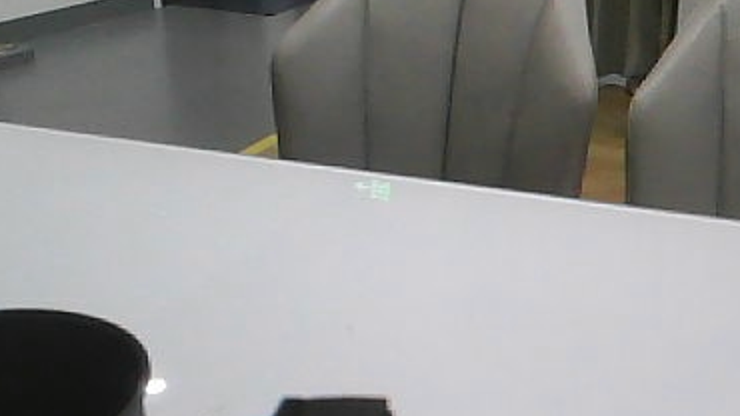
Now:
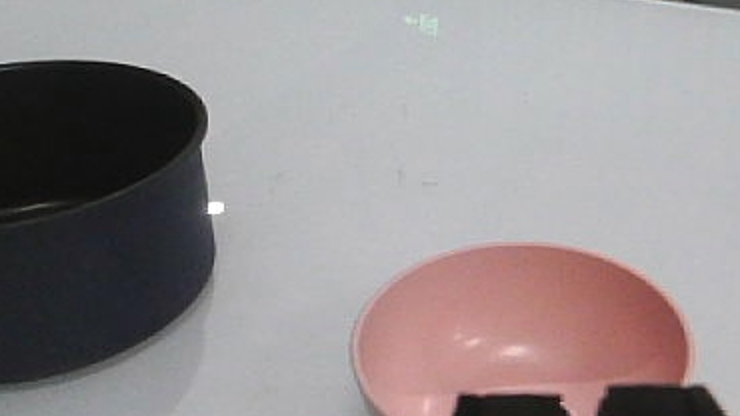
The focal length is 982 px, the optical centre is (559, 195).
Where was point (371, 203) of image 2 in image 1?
out of view
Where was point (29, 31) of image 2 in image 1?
out of view
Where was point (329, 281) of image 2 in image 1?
out of view
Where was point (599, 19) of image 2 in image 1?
[541, 224]
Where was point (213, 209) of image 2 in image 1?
out of view
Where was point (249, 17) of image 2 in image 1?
[197, 232]
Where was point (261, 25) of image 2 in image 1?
[209, 240]
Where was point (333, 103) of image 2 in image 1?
[279, 324]
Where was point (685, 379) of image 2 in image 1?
out of view
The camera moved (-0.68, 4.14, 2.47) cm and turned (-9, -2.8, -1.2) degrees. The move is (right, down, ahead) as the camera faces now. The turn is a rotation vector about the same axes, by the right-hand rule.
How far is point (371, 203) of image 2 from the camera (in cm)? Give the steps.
In image 1: out of view, so can't triangulate
Estimated depth ≈ 58.2 cm
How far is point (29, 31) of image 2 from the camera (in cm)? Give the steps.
In image 1: out of view, so can't triangulate
Estimated depth ≈ 78.0 cm
